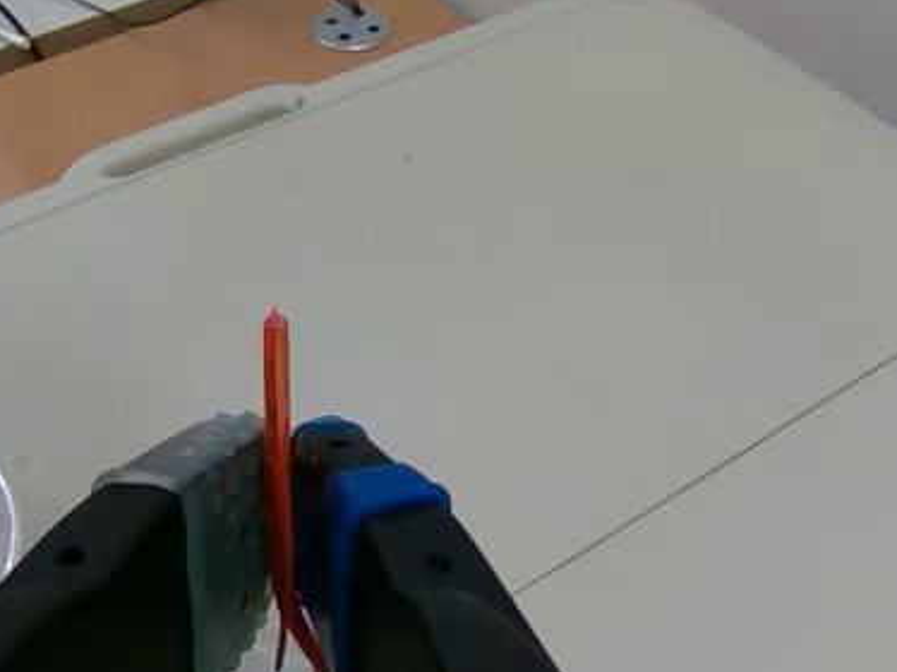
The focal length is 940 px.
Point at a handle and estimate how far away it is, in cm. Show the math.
Pixel: (260, 106)
Edges: (71, 179), (304, 90)
Apparent span = sqrt((304 - 71)^2 + (179 - 90)^2) = 249 px
Physical span: about 12.3 cm
Depth = focal length * physical span / apparent span = 940 * 12.3 / 249 = 46.4 cm
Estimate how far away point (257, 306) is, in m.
0.38
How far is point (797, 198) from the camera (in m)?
0.41
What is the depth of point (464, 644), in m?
0.08
